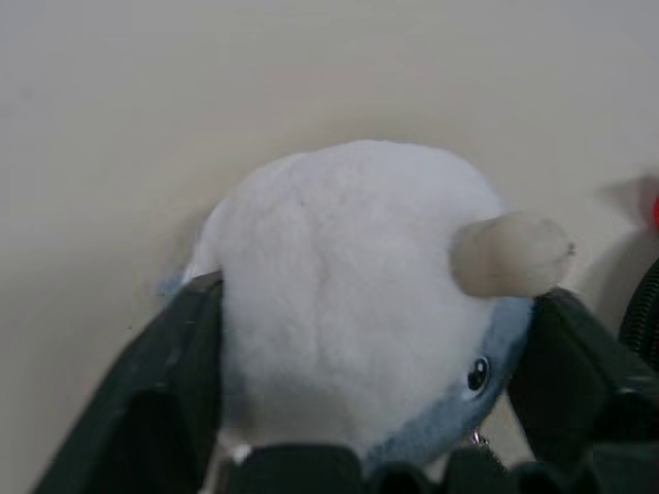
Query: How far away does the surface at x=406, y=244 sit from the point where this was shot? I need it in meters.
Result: 0.074
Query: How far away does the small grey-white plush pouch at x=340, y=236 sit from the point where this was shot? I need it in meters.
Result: 0.075
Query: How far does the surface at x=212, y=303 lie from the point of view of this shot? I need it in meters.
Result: 0.078
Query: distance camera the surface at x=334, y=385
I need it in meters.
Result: 0.071
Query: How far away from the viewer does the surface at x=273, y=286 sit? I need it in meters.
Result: 0.077
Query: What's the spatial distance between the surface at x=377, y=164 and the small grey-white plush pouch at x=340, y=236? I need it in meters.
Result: 0.019
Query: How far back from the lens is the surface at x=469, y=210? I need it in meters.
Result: 0.079
